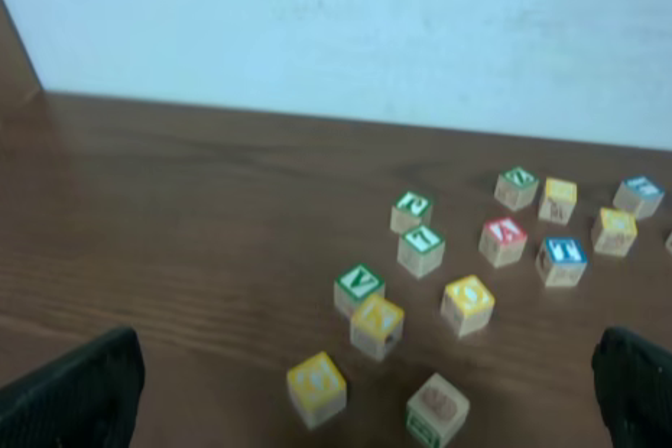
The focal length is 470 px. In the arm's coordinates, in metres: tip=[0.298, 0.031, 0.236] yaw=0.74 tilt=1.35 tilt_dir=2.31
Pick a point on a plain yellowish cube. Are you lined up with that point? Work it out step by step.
Plain yellowish cube: pixel (379, 315)
Spot straight below the gripper: below the picture
Offset right in the picture ≈ 0.019 m
Offset up in the picture ≈ 0.160 m
Picture right, in the arm's axes = (cos(yaw), sin(yaw)) = (cos(0.74), sin(0.74)) = (0.738, 0.674)
Picture up, in the arm's axes = (-sin(yaw), cos(yaw)) = (-0.674, 0.738)
Move = offset right × picture right + offset up × picture up = 0.019 × (0.738, 0.674) + 0.160 × (-0.674, 0.738) = (-0.094, 0.131) m
New position = tip + move = (0.298, 0.031) + (-0.094, 0.131) = (0.204, 0.162) m
Length of the move = √((-0.094)² + 0.131²) = 0.161 m
Lined up (within 0.02 m)? 0.161 ≥ 0.02, so no
